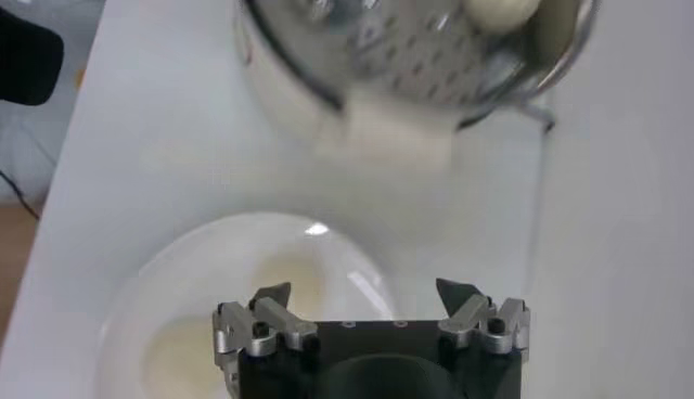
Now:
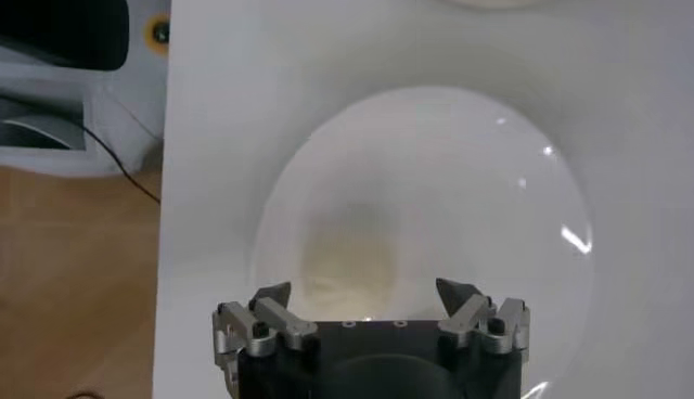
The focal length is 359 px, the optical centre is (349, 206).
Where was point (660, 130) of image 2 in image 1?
[469, 262]
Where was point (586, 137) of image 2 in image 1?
[410, 261]
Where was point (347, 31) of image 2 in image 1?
[223, 157]
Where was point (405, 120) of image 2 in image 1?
[256, 237]
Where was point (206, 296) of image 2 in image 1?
[46, 370]
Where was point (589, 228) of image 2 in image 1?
hidden
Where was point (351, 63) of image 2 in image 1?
[223, 182]
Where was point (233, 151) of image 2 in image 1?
[103, 243]
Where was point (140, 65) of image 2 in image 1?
[64, 106]
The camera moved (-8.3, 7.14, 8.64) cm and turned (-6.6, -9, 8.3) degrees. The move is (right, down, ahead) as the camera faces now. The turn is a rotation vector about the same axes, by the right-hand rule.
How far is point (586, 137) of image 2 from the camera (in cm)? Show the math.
Match in image 1: (410, 261)
Lens distortion: small
With the camera's turn undone = (410, 261) rotated by (6.6, 9, -8.3) degrees = (474, 207)
Disparity in x = 474 − 586 = -112 px
Pixels from centre = 474 − 349 = 125 px
Depth = (focal length × move right − pixels from centre × move ahead) ÷ disparity = (359 × (-8.3) − 125 × 8.64) ÷ (-112) = (-2979.7 − 1080) ÷ (-112) = -4059.7 ÷ (-112) = 36.2 cm
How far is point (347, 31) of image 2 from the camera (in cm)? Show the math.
Match in image 1: (223, 157)
Lens distortion: small
With the camera's turn undone = (223, 157) rotated by (6.6, 9, -8.3) degrees = (273, 132)
Disparity in y = 132 − 31 = 101 px
Pixels from centre = 132 − 206 = -74 px
Depth = (focal length × move down − pixels from centre × move ahead) ÷ disparity = (359 × 7.14 − (-74) × 8.64) ÷ 101 = (2563.26 − (-639.36)) ÷ 101 = 3202.62 ÷ 101 = 31.7 cm
